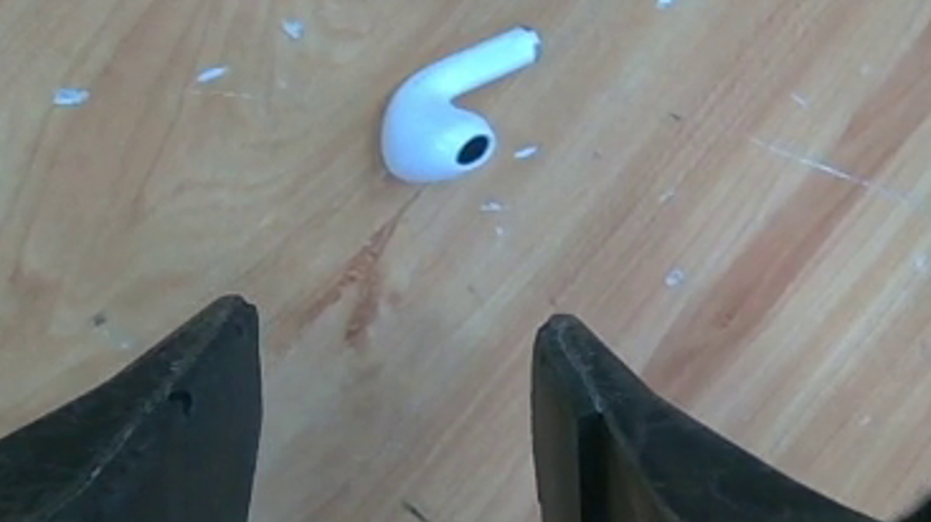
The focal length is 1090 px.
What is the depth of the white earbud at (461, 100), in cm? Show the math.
Actual size ≈ 1.7 cm
Edges: (441, 60), (489, 155)
Apparent size = √((489 − 441)² + (155 − 60)²) = 106 px
Depth = focal length × actual size / apparent size = 1090 × 1.7 / 106 = 17.5 cm
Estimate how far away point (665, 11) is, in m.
0.187
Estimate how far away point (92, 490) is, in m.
0.087
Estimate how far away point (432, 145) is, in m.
0.169
